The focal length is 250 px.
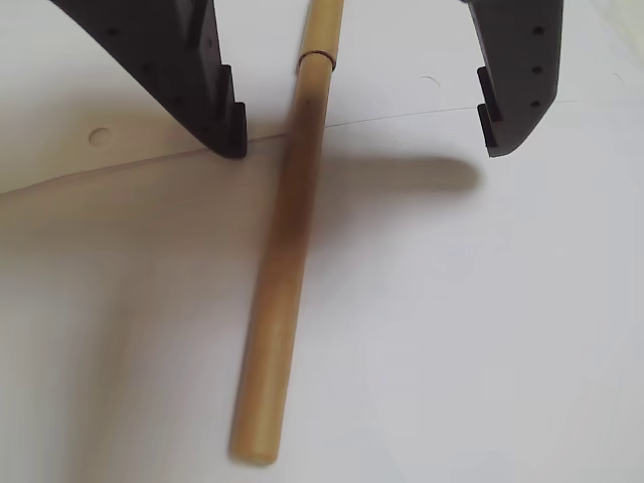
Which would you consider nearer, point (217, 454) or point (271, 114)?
point (217, 454)

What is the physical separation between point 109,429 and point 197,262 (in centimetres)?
5.8

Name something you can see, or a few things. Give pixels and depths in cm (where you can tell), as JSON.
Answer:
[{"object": "white table", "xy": [483, 333], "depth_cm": 8.7}, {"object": "pen", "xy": [283, 273]}]

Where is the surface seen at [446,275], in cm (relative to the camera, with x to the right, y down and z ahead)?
(4.9, 1.3, 9.2)

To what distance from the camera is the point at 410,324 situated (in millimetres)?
88

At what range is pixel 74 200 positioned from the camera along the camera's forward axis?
0.097 meters

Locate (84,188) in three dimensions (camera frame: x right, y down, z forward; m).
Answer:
(-0.093, -0.021, 0.099)

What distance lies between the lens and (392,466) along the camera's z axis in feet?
0.250

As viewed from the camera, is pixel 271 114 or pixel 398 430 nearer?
pixel 398 430

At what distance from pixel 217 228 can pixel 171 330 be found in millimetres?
39

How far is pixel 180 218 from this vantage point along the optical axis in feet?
0.317

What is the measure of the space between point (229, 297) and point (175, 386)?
0.032m

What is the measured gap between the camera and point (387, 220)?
0.098 m

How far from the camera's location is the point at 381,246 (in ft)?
0.312

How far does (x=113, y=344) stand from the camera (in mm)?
84

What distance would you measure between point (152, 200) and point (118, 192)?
15mm

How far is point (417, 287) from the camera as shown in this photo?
91 millimetres
